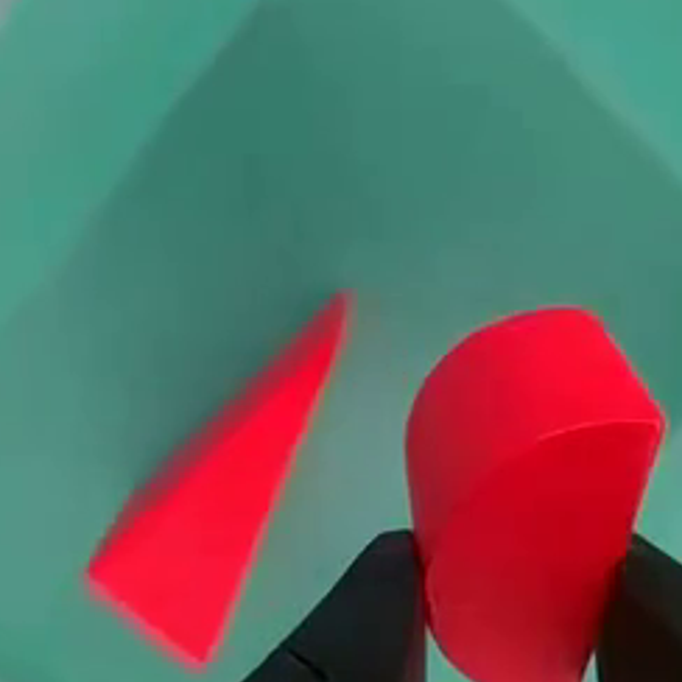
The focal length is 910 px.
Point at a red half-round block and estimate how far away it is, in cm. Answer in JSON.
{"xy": [538, 420], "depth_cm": 8.7}
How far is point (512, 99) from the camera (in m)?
0.155
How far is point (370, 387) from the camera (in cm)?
17.1
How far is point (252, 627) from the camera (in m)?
0.187
